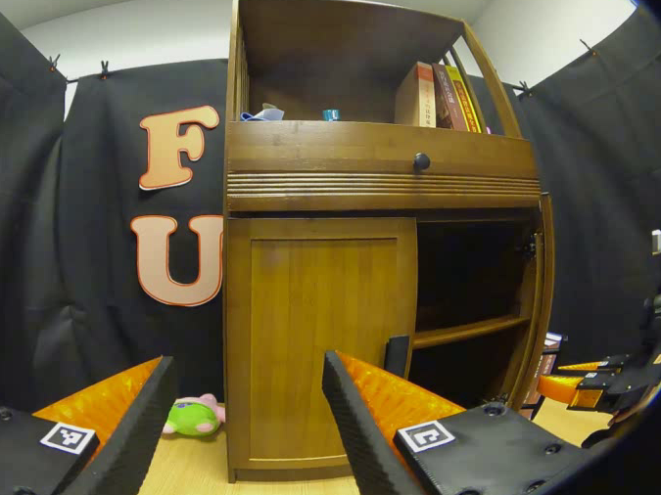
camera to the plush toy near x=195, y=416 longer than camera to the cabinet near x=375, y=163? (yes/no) Yes.
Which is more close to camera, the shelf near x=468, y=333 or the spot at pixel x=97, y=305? shelf near x=468, y=333
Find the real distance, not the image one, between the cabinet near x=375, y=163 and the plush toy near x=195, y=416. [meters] 0.730
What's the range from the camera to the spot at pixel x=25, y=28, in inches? 41.2
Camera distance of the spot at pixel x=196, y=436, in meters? 0.612
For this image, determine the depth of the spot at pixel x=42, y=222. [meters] 0.613
